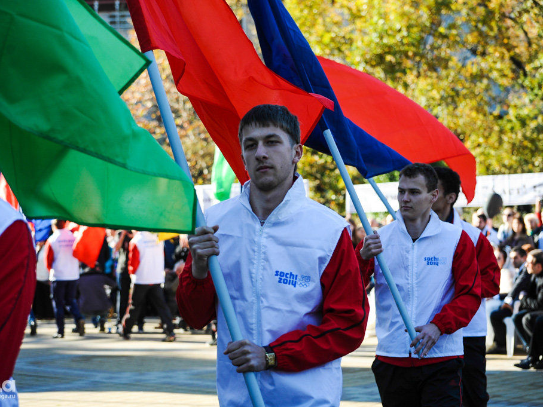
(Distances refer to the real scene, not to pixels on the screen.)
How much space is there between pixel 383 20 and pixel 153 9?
21.5 m

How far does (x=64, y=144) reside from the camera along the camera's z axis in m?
2.81

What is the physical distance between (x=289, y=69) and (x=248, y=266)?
212 cm

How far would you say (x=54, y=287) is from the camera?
1627cm

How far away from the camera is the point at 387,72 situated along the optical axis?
997 inches

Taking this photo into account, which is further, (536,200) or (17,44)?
(536,200)

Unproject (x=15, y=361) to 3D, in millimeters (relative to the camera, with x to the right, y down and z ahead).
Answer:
(-759, 468, 2444)

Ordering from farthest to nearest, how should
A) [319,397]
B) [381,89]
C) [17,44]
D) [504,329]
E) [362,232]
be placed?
[362,232] > [504,329] > [381,89] > [319,397] > [17,44]

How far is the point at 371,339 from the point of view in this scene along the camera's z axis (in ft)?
52.0

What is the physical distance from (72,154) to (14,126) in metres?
0.27

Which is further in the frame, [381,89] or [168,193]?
[381,89]

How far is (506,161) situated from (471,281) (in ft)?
65.0

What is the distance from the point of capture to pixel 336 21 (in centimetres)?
2690

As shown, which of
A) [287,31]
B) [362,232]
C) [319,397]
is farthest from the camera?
[362,232]

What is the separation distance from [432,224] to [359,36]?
20.6 m

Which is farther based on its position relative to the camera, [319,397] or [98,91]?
[319,397]

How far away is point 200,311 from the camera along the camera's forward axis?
12.4 feet

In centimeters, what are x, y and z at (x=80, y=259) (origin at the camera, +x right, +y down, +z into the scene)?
(-376, 111, 1625)

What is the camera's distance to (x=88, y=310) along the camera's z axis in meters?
16.9

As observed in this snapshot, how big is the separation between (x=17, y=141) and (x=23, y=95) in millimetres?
360

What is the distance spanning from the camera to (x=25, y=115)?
2.76 metres

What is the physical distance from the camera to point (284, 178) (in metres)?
3.71

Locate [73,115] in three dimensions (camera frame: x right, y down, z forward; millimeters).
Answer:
(-677, -303, 2824)
